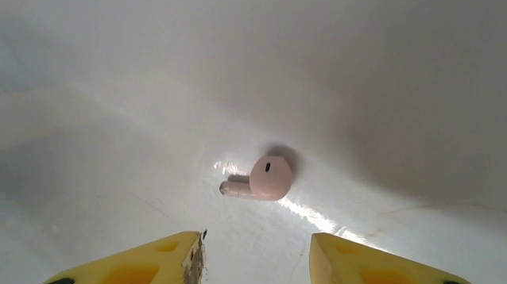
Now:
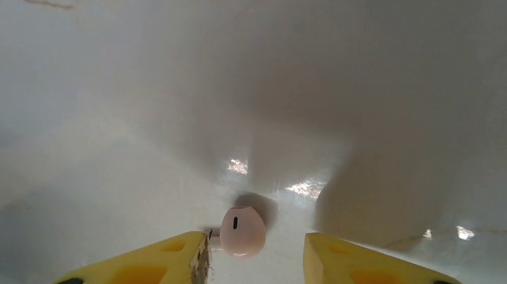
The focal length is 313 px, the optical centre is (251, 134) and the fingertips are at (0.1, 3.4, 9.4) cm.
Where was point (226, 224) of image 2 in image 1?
[258, 167]
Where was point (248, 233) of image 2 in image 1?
[276, 177]
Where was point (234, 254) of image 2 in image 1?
[263, 194]
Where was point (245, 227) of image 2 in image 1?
[274, 171]
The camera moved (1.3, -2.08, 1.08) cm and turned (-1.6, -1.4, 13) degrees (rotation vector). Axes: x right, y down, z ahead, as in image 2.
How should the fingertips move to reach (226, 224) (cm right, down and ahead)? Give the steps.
Match in image 1: (258, 167)
Lens distortion: small
Without the rotation = (258, 167) rotated by (1.6, 1.4, -13) degrees = (272, 155)
Parallax in y = 155 - 224 = -69 px
Pixels from centre = 155 - 134 = 21 px
Depth = (focal length · move down - pixels from centre · move ahead) / parallax = (313 · (-2.08) - 21 · 1.08) / (-69) = (-651.04 - 22.68) / (-69) = -673.72 / (-69) = 9.8 cm
Right of the camera = (x - centre x) · depth / focal length = (226 - 251) · 9.8 / 313 = -0.8 cm
Down from the camera = (y - centre y) · depth / focal length = (224 - 134) · 9.8 / 313 = 2.8 cm
Offset = (right, down, depth) - fingertips = (-0.8, 2.8, 9.8) - (0.1, 3.4, 9.4) = (-0.9, -0.6, 0.4) cm
Between the fingers? maybe
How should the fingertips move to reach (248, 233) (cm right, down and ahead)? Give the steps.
Match in image 1: (276, 177)
Lens distortion: small
Without the rotation = (276, 177) rotated by (1.6, 1.4, -13) degrees = (292, 161)
Parallax in y = 161 - 233 = -72 px
Pixels from centre = 161 - 134 = 27 px
Depth = (focal length · move down - pixels from centre · move ahead) / parallax = (313 · (-2.08) - 27 · 1.08) / (-72) = (-651.04 - 29.16) / (-72) = -680.2 / (-72) = 9.4 cm
Right of the camera = (x - centre x) · depth / focal length = (248 - 251) · 9.4 / 313 = -0.1 cm
Down from the camera = (y - centre y) · depth / focal length = (233 - 134) · 9.4 / 313 = 3.0 cm
Offset = (right, down, depth) - fingertips = (-0.1, 3.0, 9.4) - (0.1, 3.4, 9.4) = (-0.2, -0.4, 0.0) cm
Between the fingers? yes
